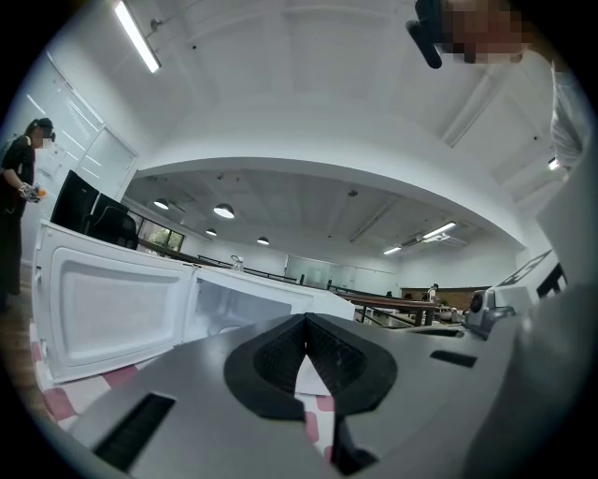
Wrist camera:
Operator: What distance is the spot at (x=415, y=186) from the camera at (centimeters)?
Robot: 119.2 cm
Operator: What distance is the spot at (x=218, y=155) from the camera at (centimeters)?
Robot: 142.3 cm
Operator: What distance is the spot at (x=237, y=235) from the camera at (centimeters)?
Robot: 585.5 cm
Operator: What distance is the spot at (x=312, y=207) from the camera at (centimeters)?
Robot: 398.0 cm
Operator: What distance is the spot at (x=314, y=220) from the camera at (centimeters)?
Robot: 463.5 cm
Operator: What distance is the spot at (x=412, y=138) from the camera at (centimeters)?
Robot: 132.9 cm
